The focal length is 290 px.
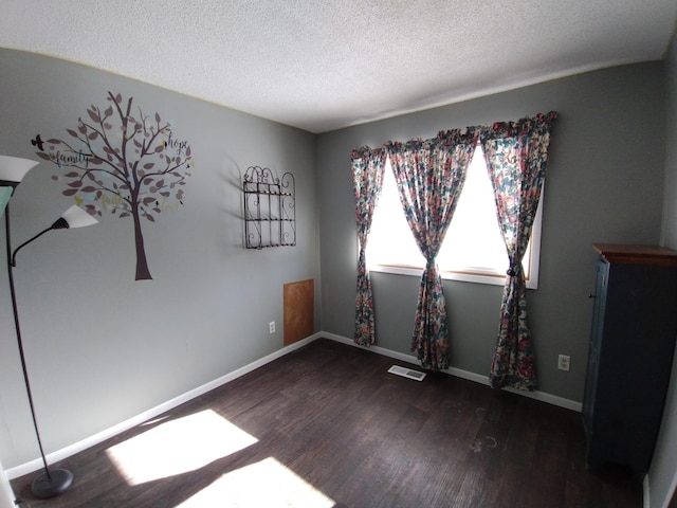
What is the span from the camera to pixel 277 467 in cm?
175

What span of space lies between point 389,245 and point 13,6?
9.43 ft

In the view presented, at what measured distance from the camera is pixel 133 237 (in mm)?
2072

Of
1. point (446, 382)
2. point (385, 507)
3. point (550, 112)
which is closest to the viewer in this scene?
point (385, 507)

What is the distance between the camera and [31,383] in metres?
1.73

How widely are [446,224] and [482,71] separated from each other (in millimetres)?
1150

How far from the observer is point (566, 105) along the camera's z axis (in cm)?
208

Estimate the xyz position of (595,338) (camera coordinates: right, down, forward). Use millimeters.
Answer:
(1552, 509, 1776)

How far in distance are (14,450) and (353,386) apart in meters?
2.19

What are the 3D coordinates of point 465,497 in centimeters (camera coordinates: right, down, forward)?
(67, 128, 155)

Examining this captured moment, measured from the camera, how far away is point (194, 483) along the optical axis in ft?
5.40

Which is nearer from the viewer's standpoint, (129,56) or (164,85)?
(129,56)

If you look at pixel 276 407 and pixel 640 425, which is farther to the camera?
pixel 276 407

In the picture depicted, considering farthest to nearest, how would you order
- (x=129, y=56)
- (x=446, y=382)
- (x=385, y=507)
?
(x=446, y=382) → (x=129, y=56) → (x=385, y=507)

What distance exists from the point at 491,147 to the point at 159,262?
2.72m

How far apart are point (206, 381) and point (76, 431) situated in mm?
854

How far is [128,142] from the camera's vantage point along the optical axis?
6.64ft

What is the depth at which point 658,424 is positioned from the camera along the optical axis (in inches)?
60.1

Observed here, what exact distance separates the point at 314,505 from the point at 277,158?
2795 millimetres

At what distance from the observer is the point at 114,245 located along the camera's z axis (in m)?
2.00

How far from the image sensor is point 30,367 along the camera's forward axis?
67.6 inches

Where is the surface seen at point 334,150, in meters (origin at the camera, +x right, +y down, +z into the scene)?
(-0.04, -1.17, 3.32)
